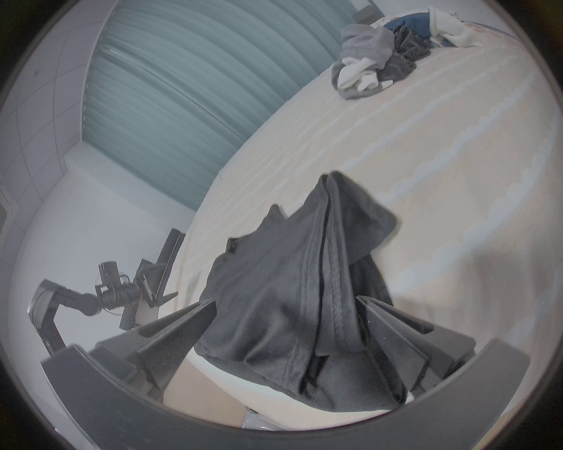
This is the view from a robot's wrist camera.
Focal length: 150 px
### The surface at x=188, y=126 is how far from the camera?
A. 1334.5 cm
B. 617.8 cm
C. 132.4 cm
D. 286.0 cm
C.

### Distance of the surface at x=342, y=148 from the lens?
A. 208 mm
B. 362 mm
A.

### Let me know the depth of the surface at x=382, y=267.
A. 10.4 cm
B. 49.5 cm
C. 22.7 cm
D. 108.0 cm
A.

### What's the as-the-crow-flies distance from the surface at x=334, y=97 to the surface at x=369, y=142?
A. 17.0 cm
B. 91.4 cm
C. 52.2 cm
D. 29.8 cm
D.

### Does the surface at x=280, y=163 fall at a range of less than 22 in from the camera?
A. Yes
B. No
A.

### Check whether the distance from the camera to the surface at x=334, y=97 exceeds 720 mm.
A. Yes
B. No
B.

